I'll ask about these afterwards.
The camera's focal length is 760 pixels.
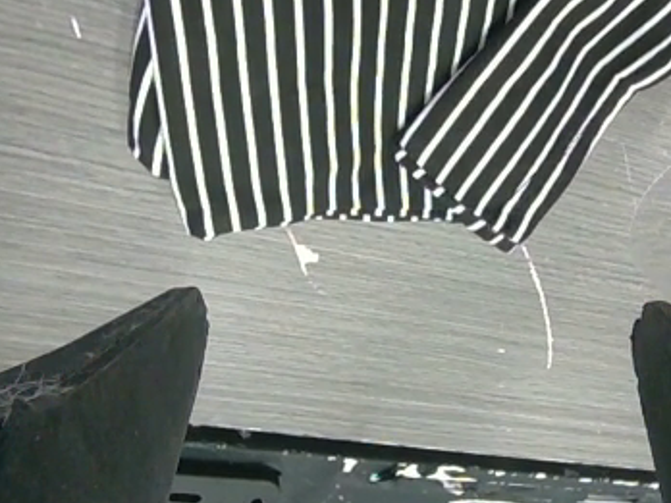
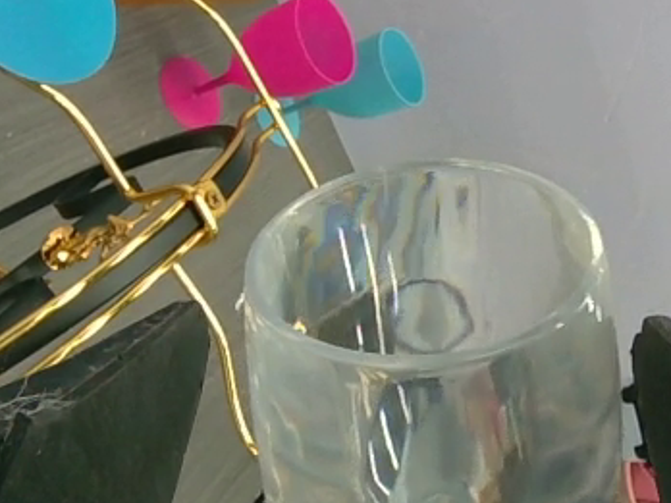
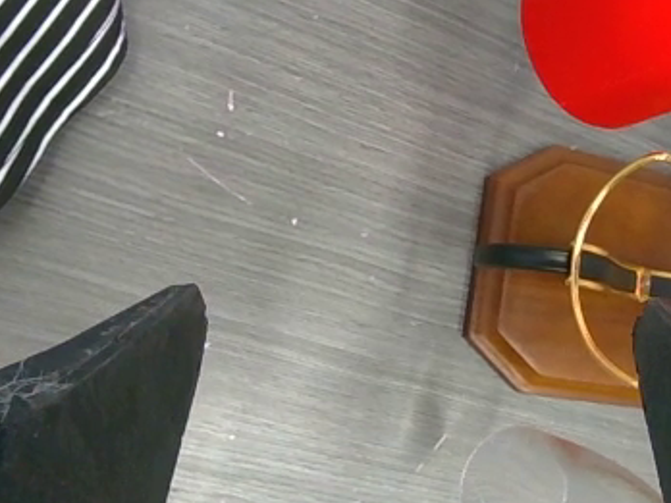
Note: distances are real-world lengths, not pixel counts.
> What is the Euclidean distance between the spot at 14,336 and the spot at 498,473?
24.8cm
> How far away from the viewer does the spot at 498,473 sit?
40.3cm
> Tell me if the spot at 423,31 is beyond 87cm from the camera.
no
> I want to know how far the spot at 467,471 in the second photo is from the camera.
10.7cm
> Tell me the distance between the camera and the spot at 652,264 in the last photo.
41.5cm
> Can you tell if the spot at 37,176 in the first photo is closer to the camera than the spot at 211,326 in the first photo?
yes
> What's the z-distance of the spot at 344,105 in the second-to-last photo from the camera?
75.3cm
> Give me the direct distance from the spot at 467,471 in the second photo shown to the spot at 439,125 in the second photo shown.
85.4cm
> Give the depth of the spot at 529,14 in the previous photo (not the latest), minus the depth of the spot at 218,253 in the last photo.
44.6cm
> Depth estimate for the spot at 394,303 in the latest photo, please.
39.3cm
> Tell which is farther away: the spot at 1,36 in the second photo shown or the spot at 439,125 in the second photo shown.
the spot at 439,125 in the second photo shown
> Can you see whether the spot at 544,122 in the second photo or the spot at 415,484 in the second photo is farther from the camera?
the spot at 544,122 in the second photo
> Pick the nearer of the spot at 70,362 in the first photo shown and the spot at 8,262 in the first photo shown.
the spot at 70,362 in the first photo shown
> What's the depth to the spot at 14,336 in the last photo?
34.9cm
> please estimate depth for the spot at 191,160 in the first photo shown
26.7cm
